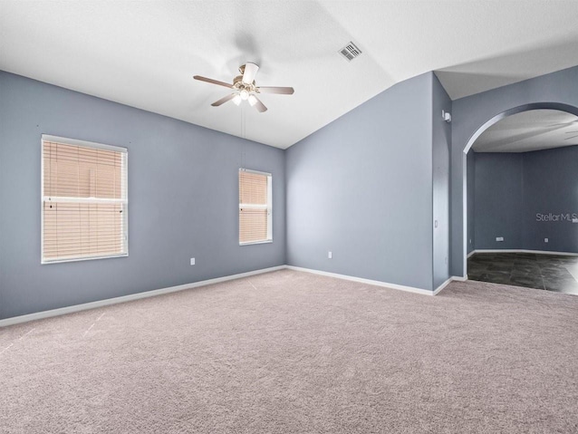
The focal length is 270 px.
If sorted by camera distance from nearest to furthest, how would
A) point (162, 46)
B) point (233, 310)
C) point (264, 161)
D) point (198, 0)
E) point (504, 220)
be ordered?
point (198, 0)
point (162, 46)
point (233, 310)
point (264, 161)
point (504, 220)

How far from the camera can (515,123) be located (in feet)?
19.8

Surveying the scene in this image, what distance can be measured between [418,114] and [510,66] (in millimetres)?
1318

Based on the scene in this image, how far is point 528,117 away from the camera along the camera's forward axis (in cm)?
566

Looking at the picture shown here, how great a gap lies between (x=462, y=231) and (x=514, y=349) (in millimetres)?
2865

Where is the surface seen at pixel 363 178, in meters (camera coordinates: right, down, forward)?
(1.36, -0.69, 4.93)

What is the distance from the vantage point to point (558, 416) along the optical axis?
1.63 metres

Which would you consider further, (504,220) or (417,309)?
(504,220)

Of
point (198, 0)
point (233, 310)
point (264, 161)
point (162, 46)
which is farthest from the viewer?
point (264, 161)

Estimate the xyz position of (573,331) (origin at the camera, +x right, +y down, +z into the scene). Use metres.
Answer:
(2.95, 1.19, 2.82)

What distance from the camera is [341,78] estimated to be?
4.04 metres

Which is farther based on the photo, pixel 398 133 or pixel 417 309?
pixel 398 133

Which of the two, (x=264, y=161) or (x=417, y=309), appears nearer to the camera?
(x=417, y=309)

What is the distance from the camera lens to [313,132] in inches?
226

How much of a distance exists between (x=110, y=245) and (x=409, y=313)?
4.15 metres

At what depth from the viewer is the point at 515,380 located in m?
1.98

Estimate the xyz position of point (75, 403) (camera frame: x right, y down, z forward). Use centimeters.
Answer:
(-140, 122, 178)

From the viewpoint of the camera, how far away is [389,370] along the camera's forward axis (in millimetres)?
2133

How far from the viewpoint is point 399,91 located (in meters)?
4.41

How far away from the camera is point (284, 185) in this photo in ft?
21.0

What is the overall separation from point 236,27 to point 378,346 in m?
3.49

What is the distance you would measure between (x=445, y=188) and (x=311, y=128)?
275cm

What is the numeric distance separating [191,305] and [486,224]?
8993 millimetres
